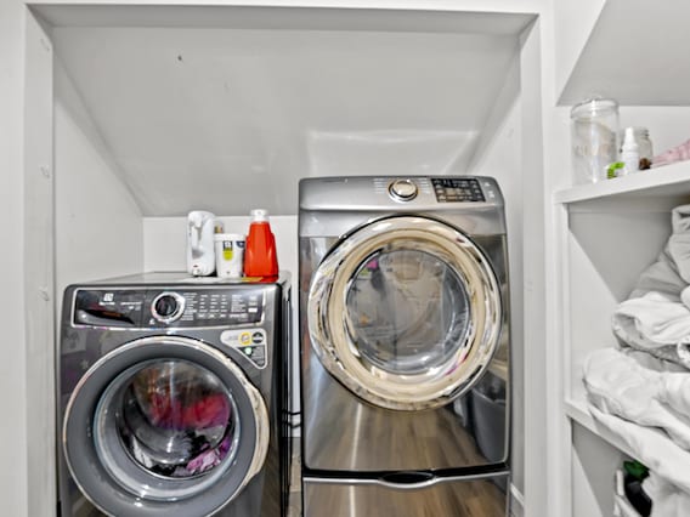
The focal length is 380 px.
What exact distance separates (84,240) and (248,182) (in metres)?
0.68

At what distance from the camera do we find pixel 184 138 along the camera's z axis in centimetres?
151

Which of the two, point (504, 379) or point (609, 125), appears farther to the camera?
point (504, 379)

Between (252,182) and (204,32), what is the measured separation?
63 centimetres

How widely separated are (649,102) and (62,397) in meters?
1.90

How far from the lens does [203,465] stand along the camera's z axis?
1.18 meters

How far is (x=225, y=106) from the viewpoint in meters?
1.41

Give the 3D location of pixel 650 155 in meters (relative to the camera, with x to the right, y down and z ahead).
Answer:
(0.81, -0.27, 1.03)

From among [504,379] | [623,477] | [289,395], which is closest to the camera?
[623,477]

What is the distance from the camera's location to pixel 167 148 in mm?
1547

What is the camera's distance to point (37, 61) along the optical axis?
111cm

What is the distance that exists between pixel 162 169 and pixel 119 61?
0.46 m

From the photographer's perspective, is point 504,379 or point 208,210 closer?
point 504,379

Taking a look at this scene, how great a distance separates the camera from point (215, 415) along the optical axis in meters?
1.21

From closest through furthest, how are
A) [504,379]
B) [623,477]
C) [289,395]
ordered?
[623,477], [504,379], [289,395]

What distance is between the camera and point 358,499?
1.18 metres

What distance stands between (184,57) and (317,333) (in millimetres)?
1020

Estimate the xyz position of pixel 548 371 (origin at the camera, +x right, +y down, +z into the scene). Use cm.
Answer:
(57, 32, 107)

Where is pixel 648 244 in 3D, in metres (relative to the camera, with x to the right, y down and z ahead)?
(0.81, -0.04, 1.03)

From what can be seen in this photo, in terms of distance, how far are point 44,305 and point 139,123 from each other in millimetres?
743

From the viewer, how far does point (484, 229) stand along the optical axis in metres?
1.22

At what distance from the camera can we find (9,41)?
106 centimetres

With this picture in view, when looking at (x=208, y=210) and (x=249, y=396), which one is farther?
(x=208, y=210)
